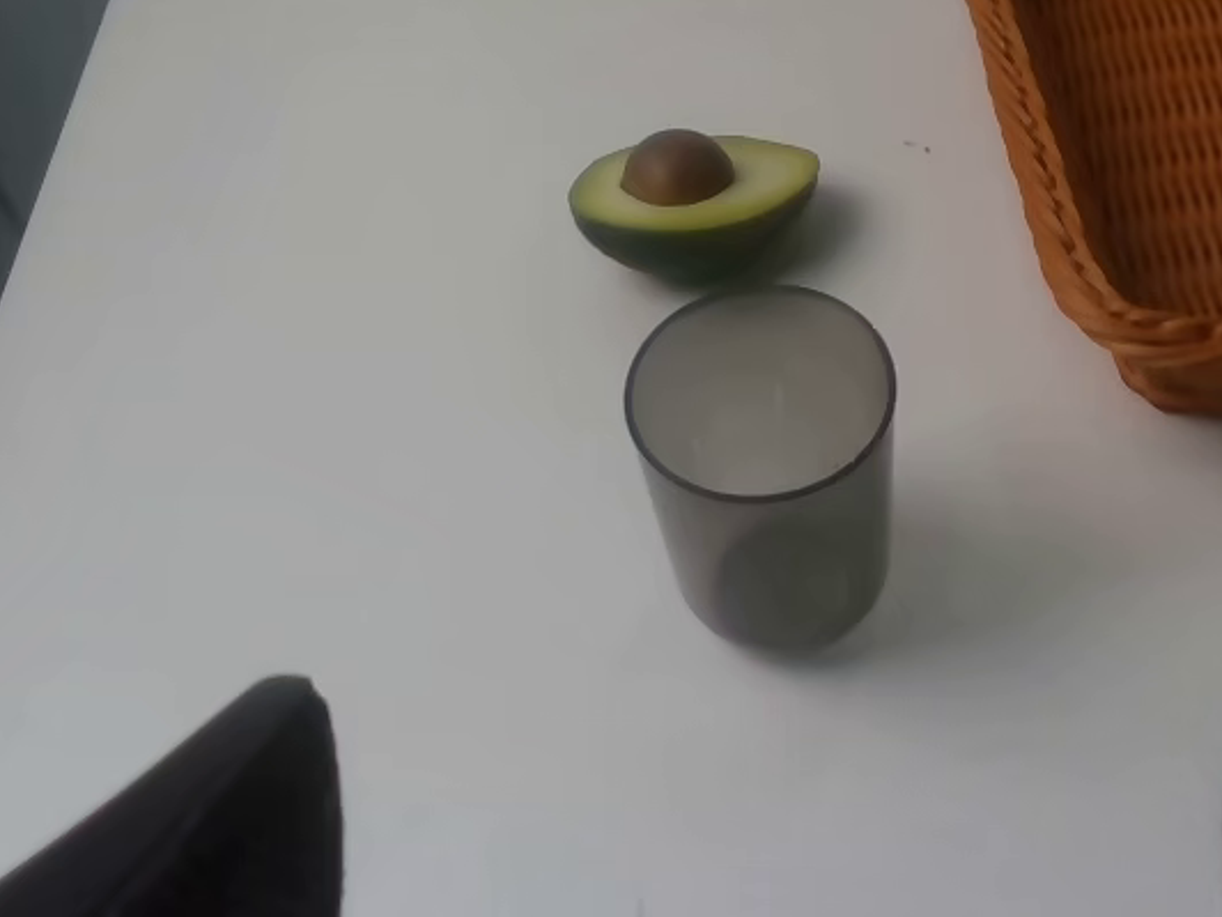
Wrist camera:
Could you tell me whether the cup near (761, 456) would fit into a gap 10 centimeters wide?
Yep.
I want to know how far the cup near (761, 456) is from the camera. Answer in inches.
11.5
